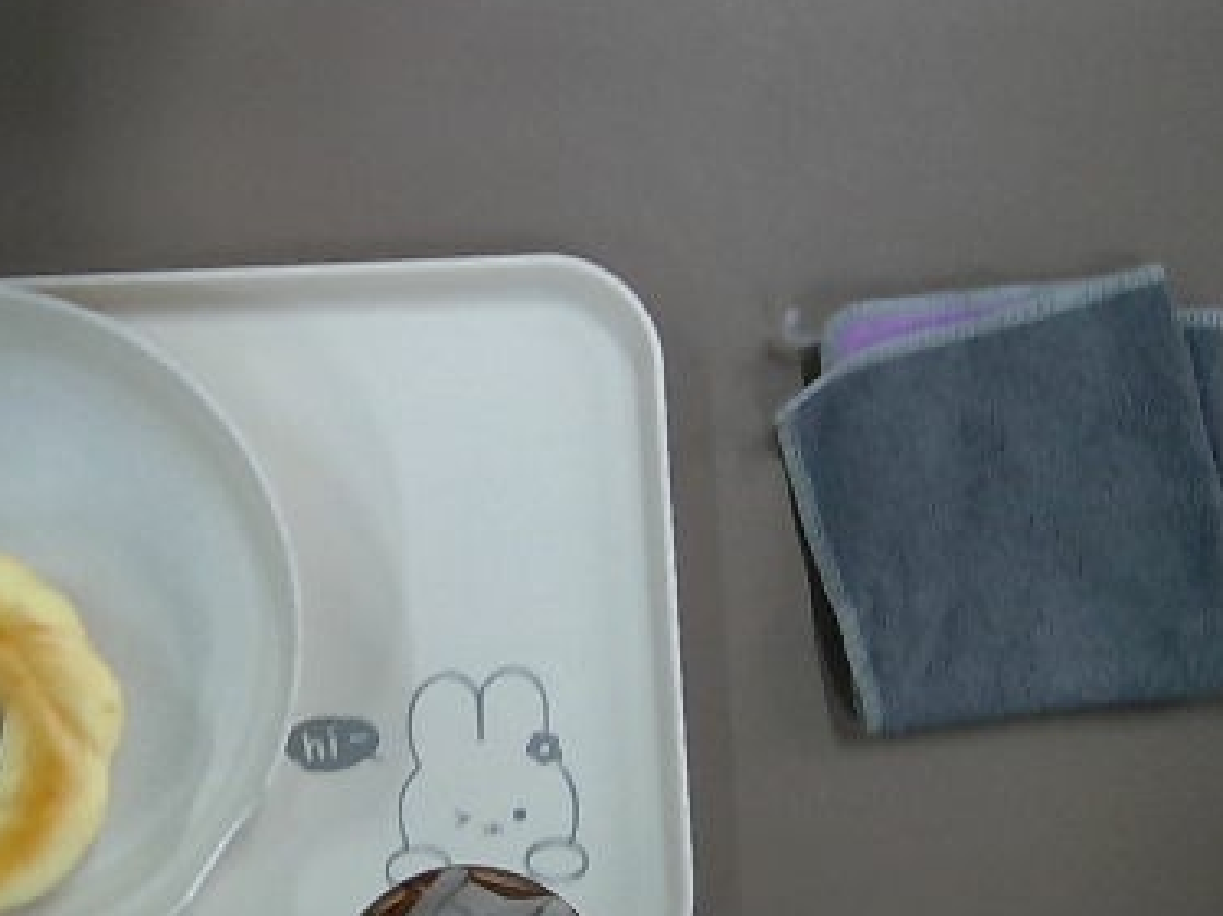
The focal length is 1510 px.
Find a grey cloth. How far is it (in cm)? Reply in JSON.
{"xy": [1008, 456], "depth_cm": 45.5}
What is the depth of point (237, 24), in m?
0.470
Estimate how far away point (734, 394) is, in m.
0.464
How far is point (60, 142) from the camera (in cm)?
46.7
